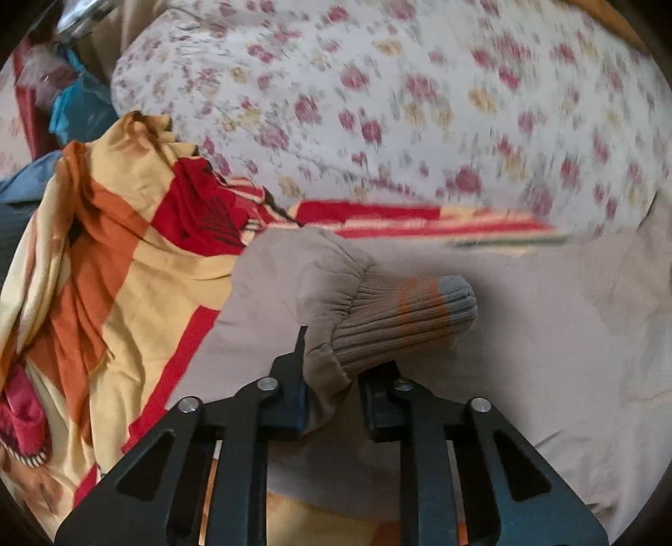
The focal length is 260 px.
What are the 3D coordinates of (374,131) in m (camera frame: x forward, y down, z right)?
(0.203, -0.127, 0.036)

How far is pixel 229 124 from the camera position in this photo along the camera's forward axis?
0.240m

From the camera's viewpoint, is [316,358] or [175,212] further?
[175,212]

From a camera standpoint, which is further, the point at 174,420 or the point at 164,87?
the point at 164,87

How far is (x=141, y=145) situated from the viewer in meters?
0.204

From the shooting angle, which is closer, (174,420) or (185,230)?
(174,420)

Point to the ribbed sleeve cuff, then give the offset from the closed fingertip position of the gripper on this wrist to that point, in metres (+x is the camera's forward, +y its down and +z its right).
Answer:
(403, 318), offset (-0.048, -0.020, 0.023)

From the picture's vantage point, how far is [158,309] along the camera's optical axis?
19.0 cm

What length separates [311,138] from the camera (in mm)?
222

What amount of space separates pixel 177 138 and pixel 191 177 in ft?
0.340

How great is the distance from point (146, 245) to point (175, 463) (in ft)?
0.698

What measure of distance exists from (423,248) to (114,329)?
10.40 inches

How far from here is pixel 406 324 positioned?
0.082 metres

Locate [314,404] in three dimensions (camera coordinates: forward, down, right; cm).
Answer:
(8.3, 4.6, -0.7)

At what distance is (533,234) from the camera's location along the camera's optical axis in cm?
17.5

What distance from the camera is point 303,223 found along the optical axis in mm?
225

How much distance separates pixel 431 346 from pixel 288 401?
0.051m

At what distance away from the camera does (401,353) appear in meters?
0.083
